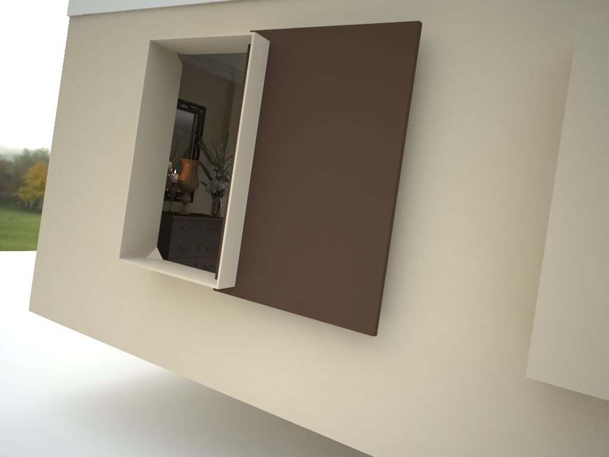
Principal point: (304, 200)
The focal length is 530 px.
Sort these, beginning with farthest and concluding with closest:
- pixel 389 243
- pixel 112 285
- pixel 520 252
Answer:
pixel 112 285 → pixel 389 243 → pixel 520 252

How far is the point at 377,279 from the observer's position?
2.45m

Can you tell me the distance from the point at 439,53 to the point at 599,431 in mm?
1737

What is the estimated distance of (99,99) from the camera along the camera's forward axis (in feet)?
12.5

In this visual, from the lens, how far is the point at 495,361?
2273 mm

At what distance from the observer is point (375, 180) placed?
2488 mm

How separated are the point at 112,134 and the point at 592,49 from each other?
3.01 m

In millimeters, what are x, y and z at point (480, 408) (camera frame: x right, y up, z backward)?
(767, -905, -2291)

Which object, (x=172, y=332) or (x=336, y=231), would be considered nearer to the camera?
(x=336, y=231)

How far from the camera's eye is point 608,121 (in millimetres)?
1868

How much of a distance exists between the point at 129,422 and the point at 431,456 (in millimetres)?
2584

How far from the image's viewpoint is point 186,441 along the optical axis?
12.7ft

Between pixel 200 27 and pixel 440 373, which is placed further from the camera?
pixel 200 27

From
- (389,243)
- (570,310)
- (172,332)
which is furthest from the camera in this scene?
(172,332)

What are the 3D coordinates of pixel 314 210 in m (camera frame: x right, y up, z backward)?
(0.05, -0.05, -2.65)

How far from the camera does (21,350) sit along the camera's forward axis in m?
5.22

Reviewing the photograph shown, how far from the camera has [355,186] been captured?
2540 mm

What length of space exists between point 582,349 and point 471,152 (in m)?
0.94

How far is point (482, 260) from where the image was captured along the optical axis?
233 centimetres

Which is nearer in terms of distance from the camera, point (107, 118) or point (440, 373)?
point (440, 373)

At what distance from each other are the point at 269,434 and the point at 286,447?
0.72ft

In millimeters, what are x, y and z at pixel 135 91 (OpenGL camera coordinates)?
(-1163, 744, -3621)

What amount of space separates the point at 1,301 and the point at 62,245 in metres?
3.70
